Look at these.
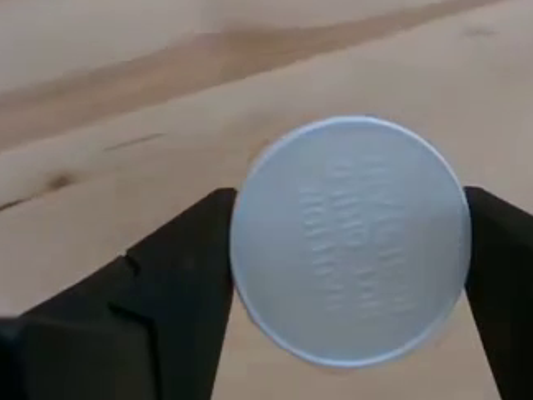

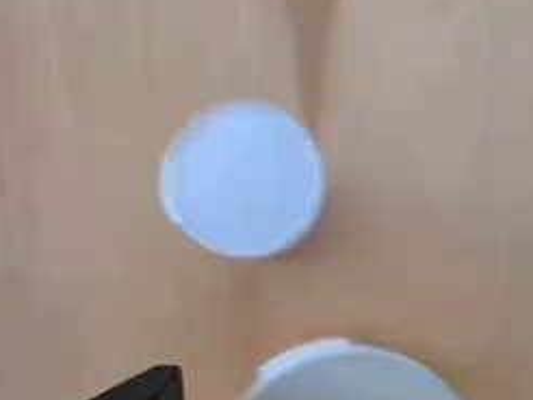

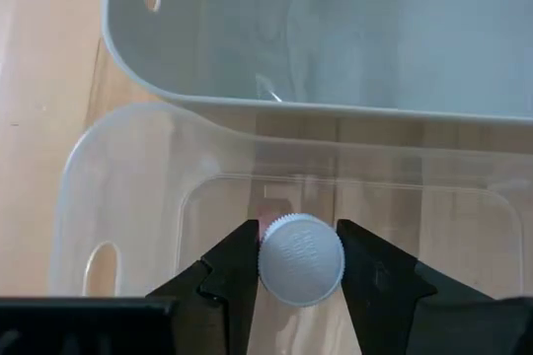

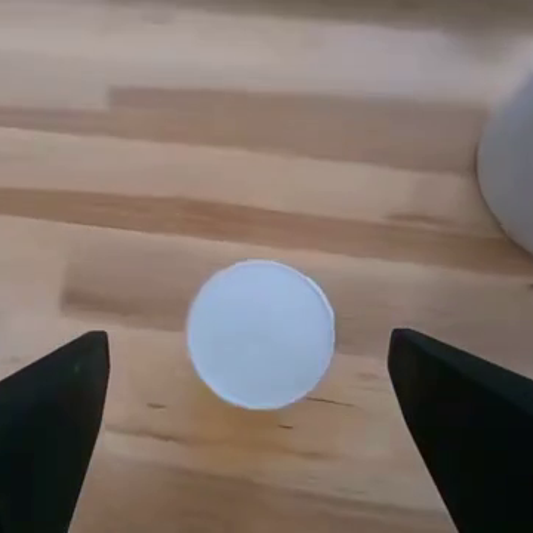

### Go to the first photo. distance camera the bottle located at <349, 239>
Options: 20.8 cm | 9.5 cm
9.5 cm

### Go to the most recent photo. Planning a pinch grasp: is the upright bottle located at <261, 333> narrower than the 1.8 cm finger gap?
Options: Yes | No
No

